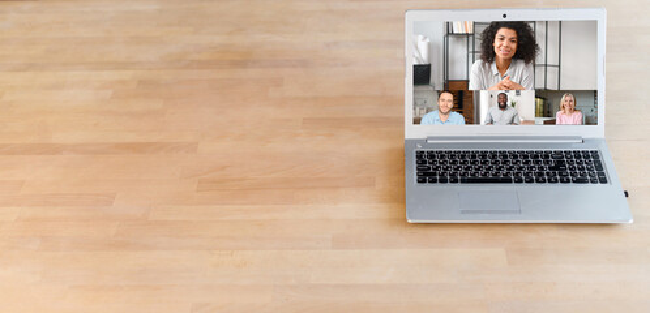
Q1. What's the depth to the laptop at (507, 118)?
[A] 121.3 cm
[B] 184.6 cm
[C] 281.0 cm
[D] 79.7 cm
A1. B

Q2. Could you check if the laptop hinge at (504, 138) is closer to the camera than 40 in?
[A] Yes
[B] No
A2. B

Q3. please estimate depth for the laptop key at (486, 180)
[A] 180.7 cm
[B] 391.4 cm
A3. A

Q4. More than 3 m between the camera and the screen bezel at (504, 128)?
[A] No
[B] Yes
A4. A

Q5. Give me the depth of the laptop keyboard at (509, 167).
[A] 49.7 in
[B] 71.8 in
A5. B

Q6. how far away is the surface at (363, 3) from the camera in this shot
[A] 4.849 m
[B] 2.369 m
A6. B

